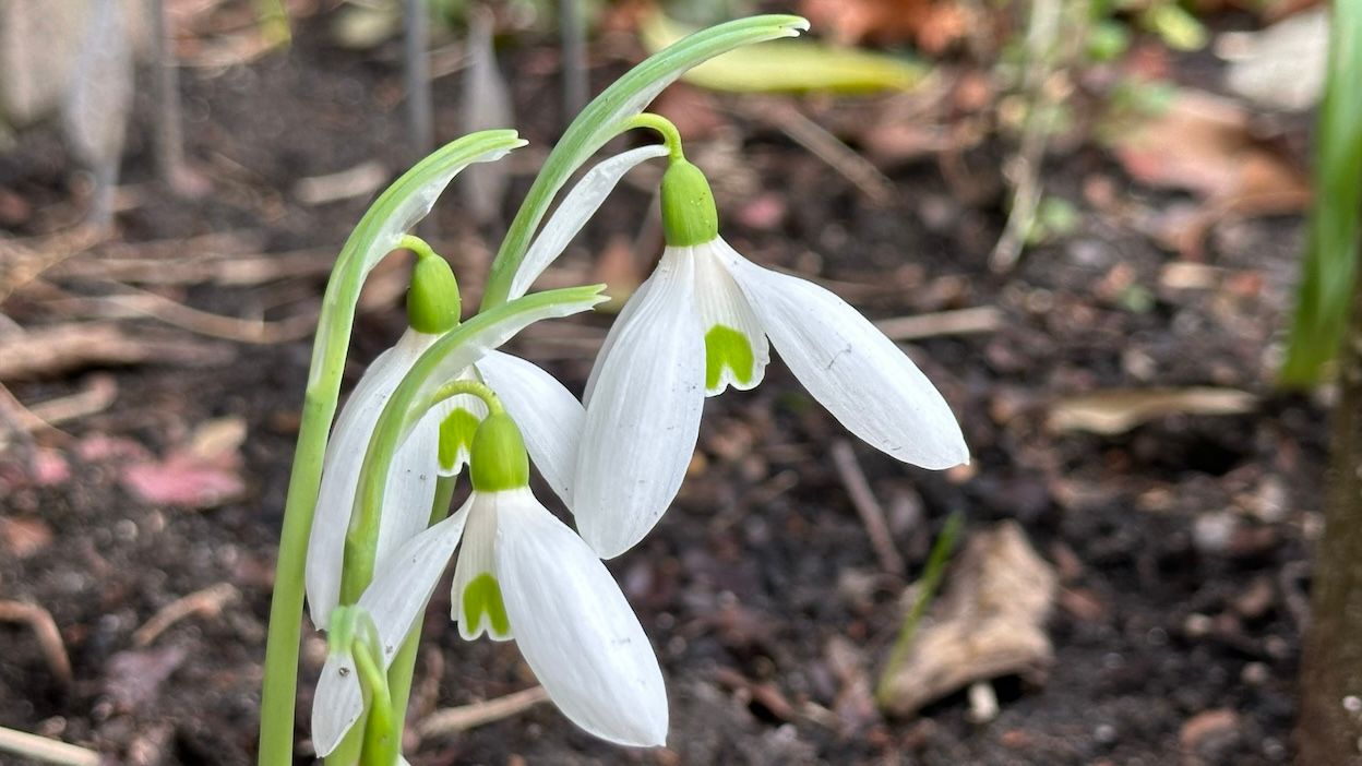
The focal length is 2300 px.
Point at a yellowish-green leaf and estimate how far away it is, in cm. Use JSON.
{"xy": [790, 64], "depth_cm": 49.6}
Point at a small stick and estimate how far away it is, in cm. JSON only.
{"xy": [867, 507], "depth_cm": 36.2}
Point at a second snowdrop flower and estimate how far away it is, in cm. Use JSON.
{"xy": [719, 354], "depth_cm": 20.4}
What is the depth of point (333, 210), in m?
0.481
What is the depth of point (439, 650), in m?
0.316
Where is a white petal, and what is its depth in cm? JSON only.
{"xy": [641, 414], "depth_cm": 19.4}
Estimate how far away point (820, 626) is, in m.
0.331
